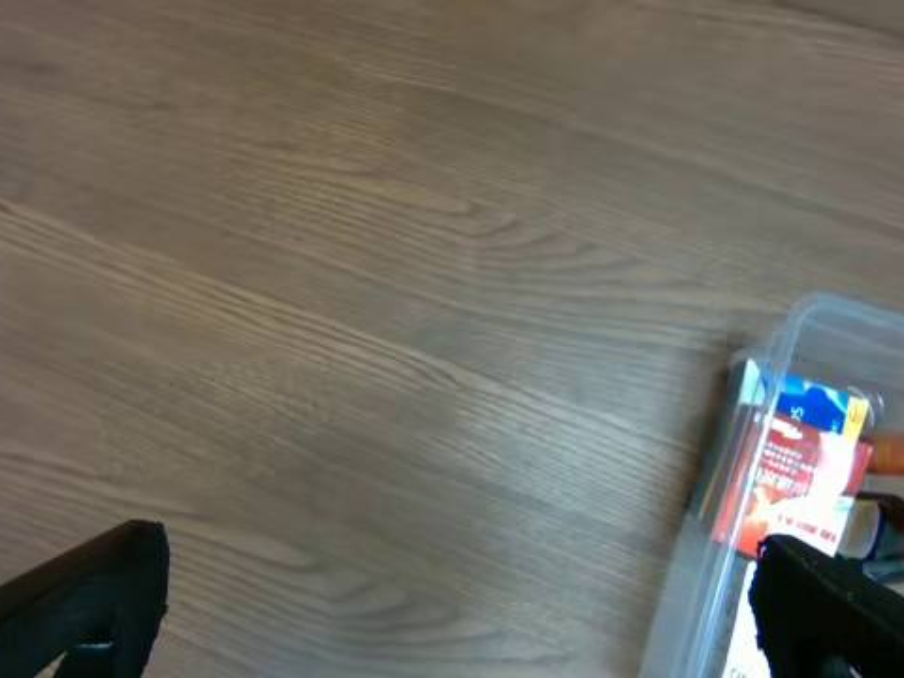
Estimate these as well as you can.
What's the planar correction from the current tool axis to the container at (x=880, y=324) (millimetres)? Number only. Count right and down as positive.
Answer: 243, 73
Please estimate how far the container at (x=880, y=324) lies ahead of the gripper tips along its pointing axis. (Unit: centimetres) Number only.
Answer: 24.8
